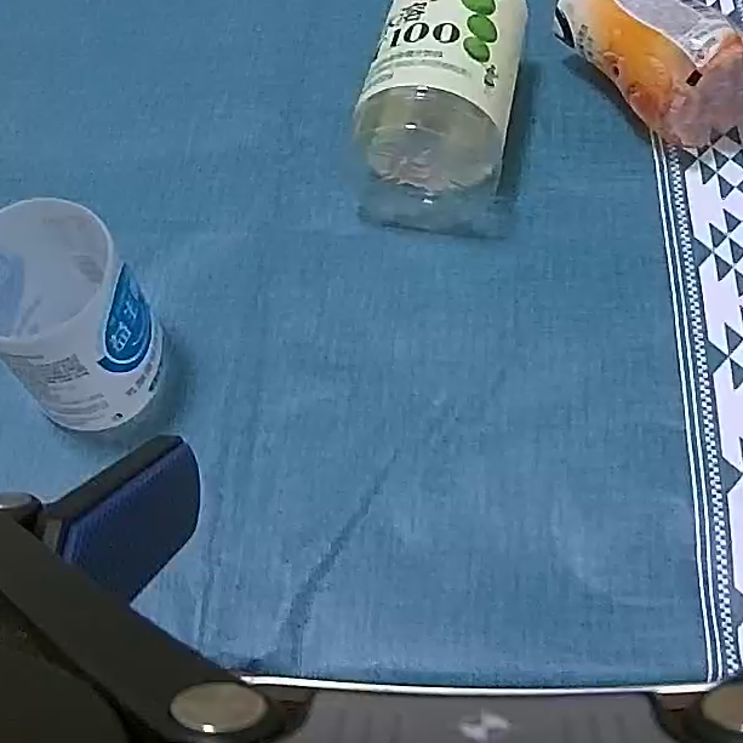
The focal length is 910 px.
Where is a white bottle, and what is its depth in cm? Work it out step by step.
Position in the image: (438, 96)
Opposite edges: (365, 79), (510, 105)
Size in the image = sqrt((510 - 365)^2 + (105 - 79)^2) = 147 px
Physical size ≈ 5.8 cm
Depth = focal length * physical size / size in the image = 910 * 5.8 / 147 = 35.9 cm
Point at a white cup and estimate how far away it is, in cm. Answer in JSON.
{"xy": [46, 292], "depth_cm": 29.8}
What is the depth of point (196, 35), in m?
0.449
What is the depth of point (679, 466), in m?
0.317
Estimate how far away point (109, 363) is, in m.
0.293
